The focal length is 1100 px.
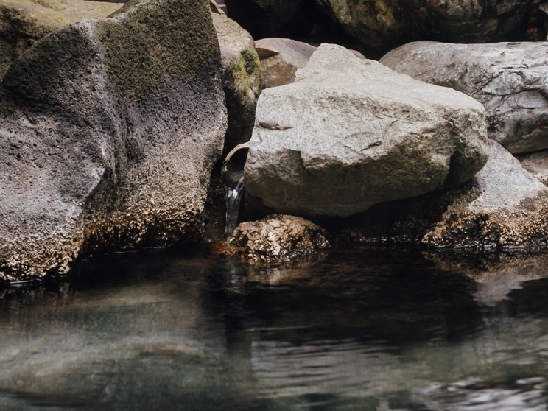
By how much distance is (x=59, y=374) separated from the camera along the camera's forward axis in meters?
4.53

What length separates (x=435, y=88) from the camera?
699 cm

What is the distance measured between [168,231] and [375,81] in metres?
1.64

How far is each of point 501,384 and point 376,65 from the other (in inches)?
144

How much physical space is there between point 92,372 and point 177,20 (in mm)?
2429

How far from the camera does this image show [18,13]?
6269mm

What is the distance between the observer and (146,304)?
5514mm

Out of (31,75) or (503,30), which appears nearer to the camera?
(31,75)

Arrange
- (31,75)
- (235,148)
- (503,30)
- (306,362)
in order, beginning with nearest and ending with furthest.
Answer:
1. (306,362)
2. (31,75)
3. (235,148)
4. (503,30)

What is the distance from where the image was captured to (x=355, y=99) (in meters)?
6.45

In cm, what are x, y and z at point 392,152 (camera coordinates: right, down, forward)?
(67, -30, 620)

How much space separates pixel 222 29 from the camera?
721cm

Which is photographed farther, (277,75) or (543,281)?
(277,75)

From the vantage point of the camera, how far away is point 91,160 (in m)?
5.86

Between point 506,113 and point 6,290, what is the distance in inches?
140

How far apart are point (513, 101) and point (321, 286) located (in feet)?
7.93

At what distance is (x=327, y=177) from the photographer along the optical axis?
6312mm

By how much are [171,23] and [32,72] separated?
2.80 feet

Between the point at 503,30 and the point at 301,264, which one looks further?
the point at 503,30

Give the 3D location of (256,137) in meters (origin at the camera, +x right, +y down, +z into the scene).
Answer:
(-0.10, -0.40, 6.45)

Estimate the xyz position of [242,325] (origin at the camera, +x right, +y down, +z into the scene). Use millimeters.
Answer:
(-139, 555, 5176)

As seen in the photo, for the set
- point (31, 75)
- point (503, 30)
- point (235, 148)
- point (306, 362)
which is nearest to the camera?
point (306, 362)

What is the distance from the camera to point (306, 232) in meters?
6.59
